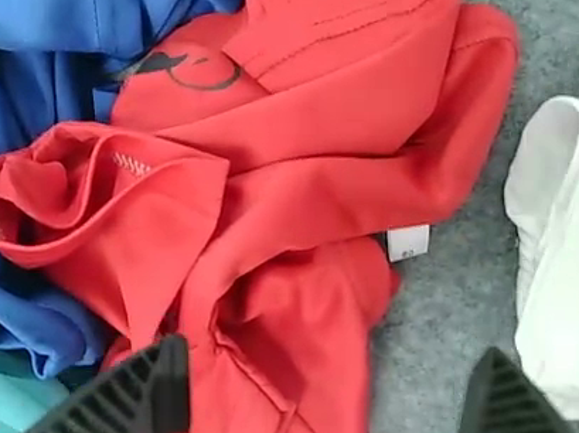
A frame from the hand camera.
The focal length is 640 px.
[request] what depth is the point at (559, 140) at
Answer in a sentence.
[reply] Looking through the camera, the point at (559, 140) is about 24 centimeters away.
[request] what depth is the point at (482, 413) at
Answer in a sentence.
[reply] In camera coordinates, the point at (482, 413) has a depth of 11 centimeters.
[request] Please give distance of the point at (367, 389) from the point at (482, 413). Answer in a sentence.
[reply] The distance of the point at (367, 389) from the point at (482, 413) is about 11 centimeters.
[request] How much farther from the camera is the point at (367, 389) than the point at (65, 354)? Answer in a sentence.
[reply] The camera's distance to the point at (367, 389) is greater than its distance to the point at (65, 354) by 3 centimeters.
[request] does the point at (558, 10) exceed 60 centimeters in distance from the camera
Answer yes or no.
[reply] No
